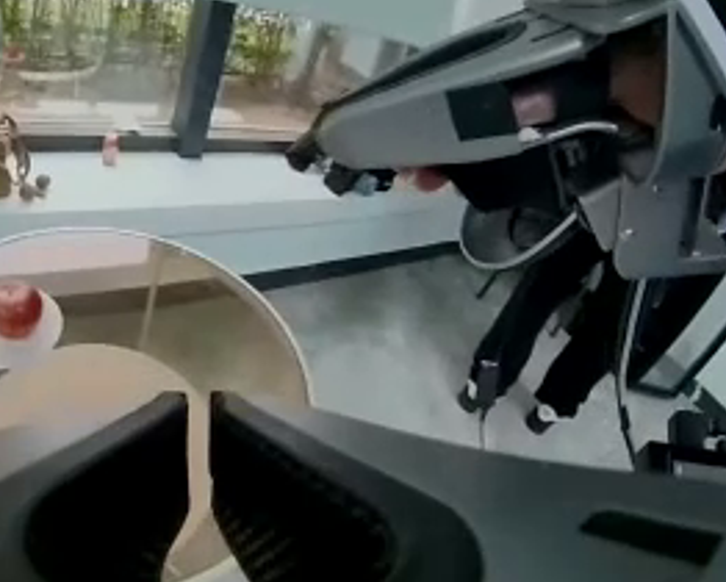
> Estimate, in the real 3D scene, the distance from the apple at pixel (9,306) to pixel (236,289).
41.6 cm
> I'd like the distance from the camera to the apple at pixel (9,306).
43.3 cm
> Please report the distance between the lens and pixel (311,300).
166.5 cm
> Check which of pixel (42,303) and pixel (192,4) is farther from the camera.
pixel (192,4)
> I'd like the distance from the camera to pixel (236,289).
78.1 cm
> Give me the range from the camera to pixel (555,1).
14.5 cm
> how far away is pixel (203,270) from the camera in this shot
77.9 cm
> Find the depth of pixel (259,178).
133.3 cm
